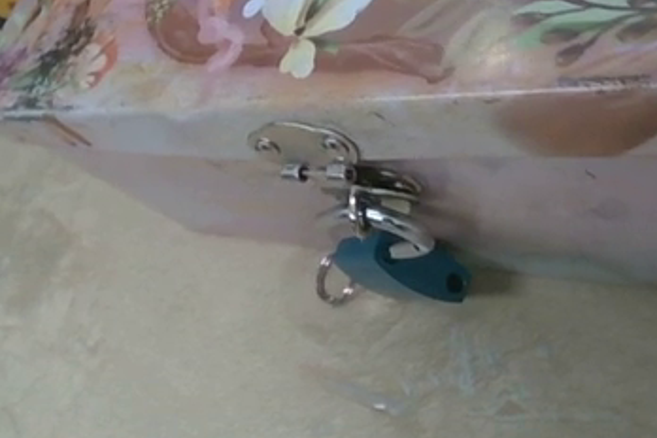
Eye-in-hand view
The forward distance from the fingertips along the gripper's axis to the hasp at (329, 151) is 0.049 m.
In camera coordinates, the padlock at (403, 267) has a depth of 0.162 m.
Taken left-right from the claw, the hasp at (329, 151) is located 0.005 m right.
Pointing the TCP at the hasp at (329, 151) means moving it in the image up.
